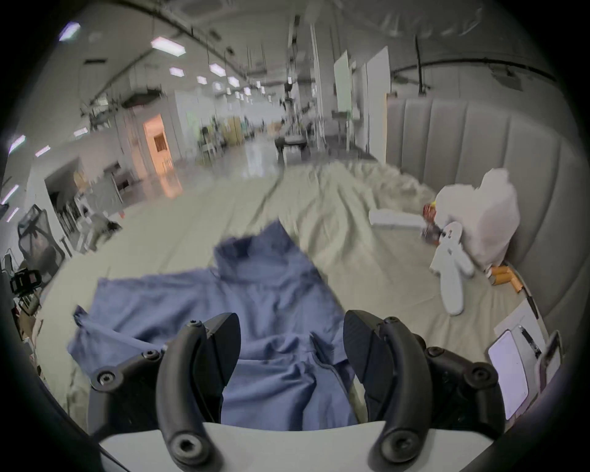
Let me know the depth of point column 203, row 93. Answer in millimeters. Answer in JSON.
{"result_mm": 4716}
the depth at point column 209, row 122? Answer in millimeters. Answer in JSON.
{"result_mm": 5398}
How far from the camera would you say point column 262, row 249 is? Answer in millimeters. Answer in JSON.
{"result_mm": 339}
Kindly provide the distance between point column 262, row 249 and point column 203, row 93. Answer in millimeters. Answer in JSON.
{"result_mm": 7961}
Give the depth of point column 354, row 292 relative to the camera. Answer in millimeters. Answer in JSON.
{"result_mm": 263}
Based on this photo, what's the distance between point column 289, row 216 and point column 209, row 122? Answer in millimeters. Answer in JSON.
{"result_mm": 7421}
